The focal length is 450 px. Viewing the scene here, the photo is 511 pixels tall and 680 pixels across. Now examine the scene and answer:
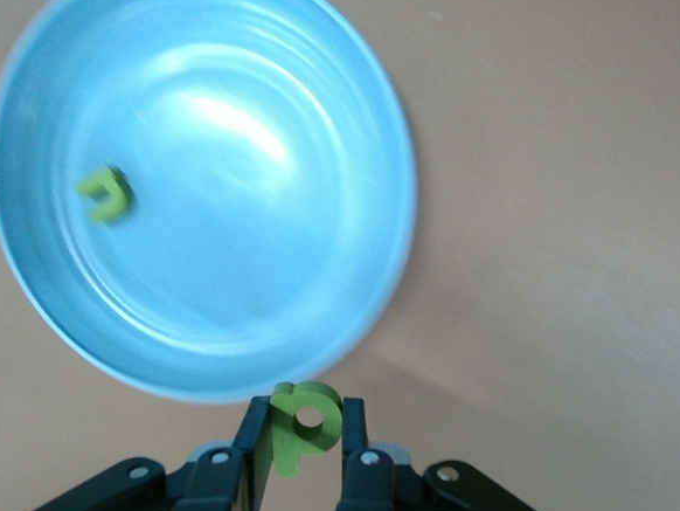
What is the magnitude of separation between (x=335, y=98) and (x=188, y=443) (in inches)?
7.88

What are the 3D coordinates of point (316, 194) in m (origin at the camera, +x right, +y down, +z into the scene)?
(-0.012, -0.029, 0.217)

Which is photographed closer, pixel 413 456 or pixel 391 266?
pixel 391 266

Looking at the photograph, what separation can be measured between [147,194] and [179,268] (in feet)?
0.132

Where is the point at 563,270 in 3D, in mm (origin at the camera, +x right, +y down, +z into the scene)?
(107, 7, 218)

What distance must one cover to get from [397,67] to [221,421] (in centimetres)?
20.4

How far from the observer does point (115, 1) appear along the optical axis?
203 millimetres

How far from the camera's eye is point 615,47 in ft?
0.665

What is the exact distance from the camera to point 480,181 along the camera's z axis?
0.215 metres

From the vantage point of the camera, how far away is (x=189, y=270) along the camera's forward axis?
229mm

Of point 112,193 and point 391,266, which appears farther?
point 112,193

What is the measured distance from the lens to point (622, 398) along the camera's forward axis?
0.224 m

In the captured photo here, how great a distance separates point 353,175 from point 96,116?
130 millimetres

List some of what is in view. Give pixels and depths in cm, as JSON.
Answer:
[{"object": "green letter", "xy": [305, 423], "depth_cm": 16.3}, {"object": "blue plate", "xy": [307, 124], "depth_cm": 21.2}]

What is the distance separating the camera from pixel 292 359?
0.216 m

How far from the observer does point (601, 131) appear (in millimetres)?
208

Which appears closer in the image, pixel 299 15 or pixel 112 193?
pixel 299 15

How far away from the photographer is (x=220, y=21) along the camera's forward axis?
0.205 metres
